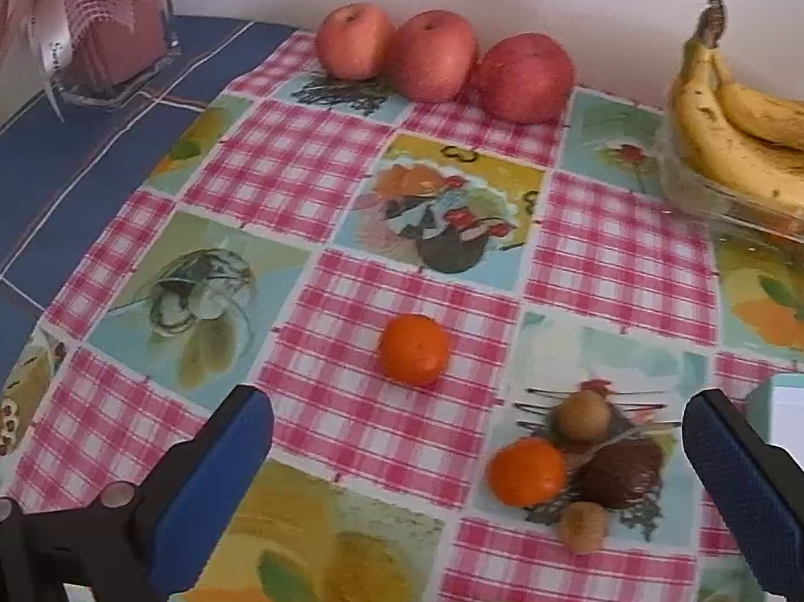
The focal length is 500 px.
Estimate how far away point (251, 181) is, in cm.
31.9
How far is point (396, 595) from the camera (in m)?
0.178
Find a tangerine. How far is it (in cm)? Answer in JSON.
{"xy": [414, 350], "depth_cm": 23.0}
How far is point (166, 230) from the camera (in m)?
0.288
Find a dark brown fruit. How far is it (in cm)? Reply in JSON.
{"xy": [624, 472], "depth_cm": 19.9}
